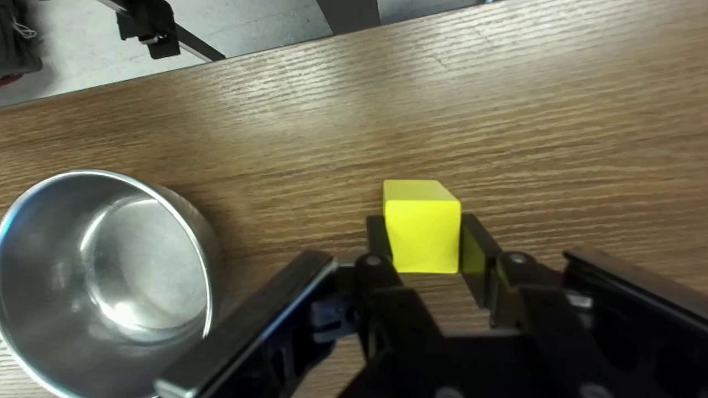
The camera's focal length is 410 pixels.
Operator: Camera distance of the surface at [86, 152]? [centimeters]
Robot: 25.0 cm.
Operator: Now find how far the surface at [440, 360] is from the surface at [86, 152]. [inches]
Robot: 10.1 in.
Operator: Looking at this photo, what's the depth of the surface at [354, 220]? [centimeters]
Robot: 23.4 cm.
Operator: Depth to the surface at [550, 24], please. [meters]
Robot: 0.214 m.
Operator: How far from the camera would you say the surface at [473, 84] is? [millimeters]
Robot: 220 mm.
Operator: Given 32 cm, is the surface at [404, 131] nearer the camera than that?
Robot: Yep.
